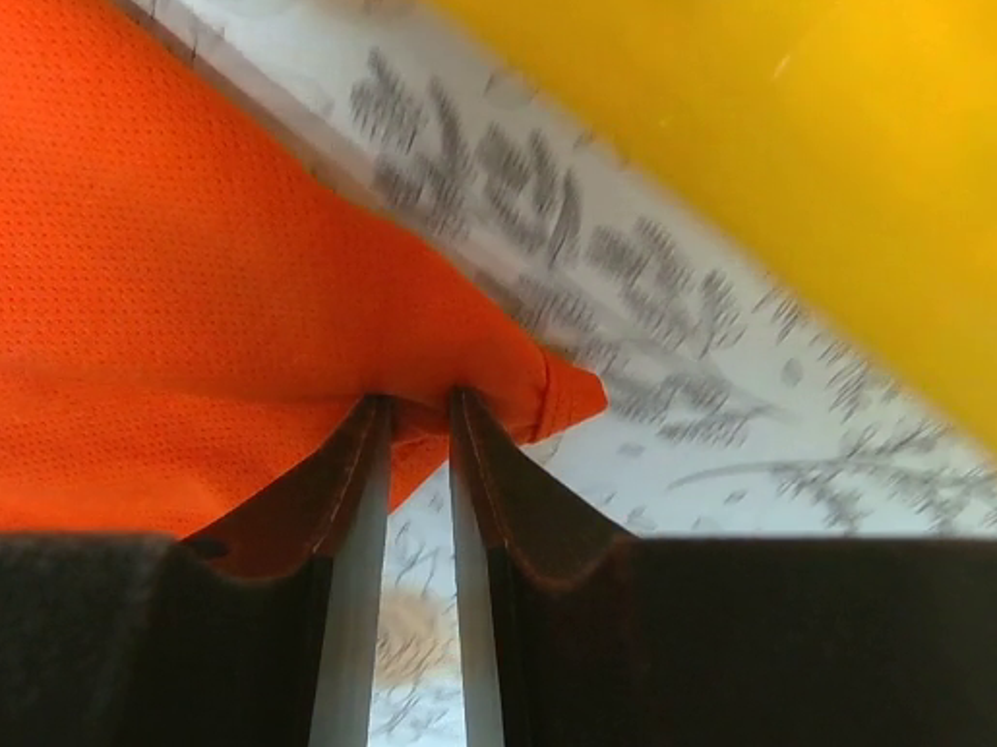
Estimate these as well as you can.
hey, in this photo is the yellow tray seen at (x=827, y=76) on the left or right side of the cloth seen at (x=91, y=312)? right
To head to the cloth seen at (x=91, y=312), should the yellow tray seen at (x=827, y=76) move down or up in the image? down
